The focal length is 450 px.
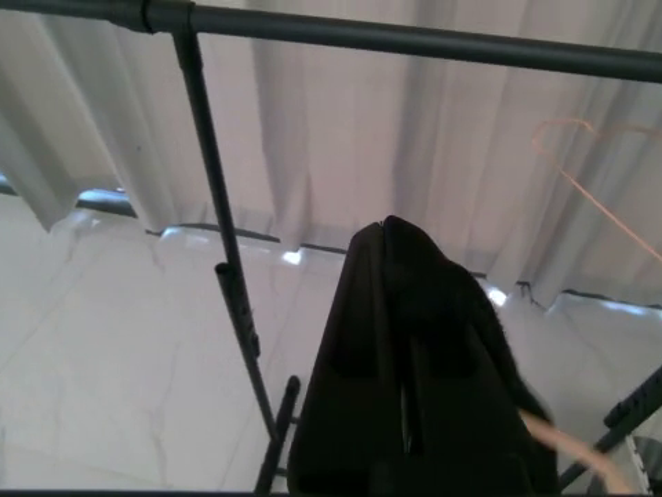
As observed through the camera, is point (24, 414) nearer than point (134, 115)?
Yes

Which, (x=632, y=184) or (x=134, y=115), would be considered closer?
(x=632, y=184)

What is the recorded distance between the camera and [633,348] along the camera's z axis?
143.8cm

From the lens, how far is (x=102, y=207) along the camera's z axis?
186.6cm

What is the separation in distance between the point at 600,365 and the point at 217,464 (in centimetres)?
121.7

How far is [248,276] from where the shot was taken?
5.473 ft

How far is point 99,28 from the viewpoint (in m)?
1.24

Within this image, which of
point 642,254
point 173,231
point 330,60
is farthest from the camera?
point 173,231

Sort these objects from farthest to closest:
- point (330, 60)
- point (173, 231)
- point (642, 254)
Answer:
point (173, 231) → point (642, 254) → point (330, 60)

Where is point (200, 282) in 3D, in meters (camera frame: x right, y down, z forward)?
(-0.470, 0.124, 1.632)

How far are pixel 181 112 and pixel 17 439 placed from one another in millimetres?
1067

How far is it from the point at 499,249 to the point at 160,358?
1203 millimetres

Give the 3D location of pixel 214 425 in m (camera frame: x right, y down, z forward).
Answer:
(-0.333, 0.511, 1.284)

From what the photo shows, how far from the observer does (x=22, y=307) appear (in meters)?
1.56

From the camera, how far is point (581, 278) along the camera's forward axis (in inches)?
59.93

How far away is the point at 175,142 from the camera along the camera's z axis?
1.57 metres

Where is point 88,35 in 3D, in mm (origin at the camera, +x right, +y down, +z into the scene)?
(-675, -596, 1261)

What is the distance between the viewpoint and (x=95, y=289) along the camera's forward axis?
1.61m

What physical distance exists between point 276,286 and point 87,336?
639 mm

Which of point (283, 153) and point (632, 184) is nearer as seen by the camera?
point (632, 184)

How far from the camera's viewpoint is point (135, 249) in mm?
1738

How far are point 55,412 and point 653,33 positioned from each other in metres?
1.81

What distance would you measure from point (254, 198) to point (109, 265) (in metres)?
0.59
